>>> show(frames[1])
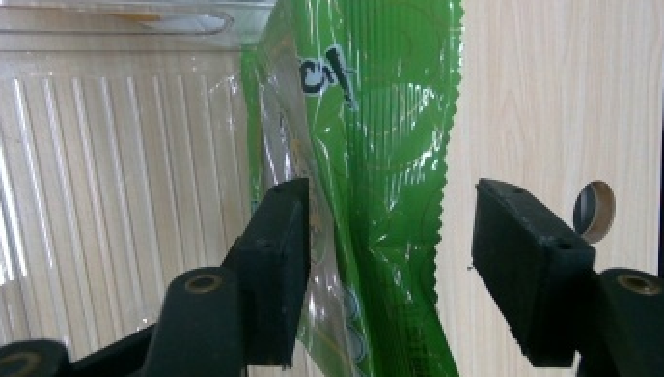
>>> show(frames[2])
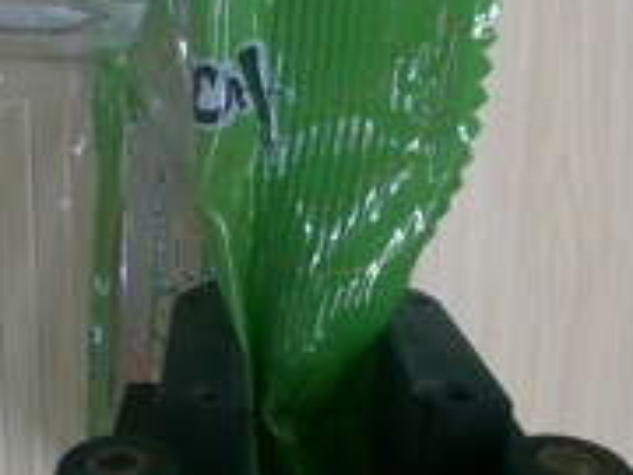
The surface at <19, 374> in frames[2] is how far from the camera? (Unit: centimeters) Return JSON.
{"estimate_cm": 20.1}
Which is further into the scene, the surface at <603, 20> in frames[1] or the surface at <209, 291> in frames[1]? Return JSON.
{"estimate": "surface at <603, 20> in frames[1]"}
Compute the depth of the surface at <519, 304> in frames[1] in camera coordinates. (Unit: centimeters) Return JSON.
{"estimate_cm": 8.0}
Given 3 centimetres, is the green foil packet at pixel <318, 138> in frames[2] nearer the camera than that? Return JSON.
{"estimate": false}
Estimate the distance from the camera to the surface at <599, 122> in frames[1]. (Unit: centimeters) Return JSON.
{"estimate_cm": 30.3}
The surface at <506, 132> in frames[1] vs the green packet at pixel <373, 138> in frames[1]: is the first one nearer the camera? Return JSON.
{"estimate": false}
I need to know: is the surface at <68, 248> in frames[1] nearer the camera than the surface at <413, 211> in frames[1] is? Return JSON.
{"estimate": false}
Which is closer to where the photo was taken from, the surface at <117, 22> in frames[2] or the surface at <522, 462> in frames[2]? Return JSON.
{"estimate": "surface at <522, 462> in frames[2]"}
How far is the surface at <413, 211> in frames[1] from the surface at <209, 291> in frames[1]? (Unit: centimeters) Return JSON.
{"estimate_cm": 4.1}
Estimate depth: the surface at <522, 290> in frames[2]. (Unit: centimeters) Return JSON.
{"estimate_cm": 28.8}
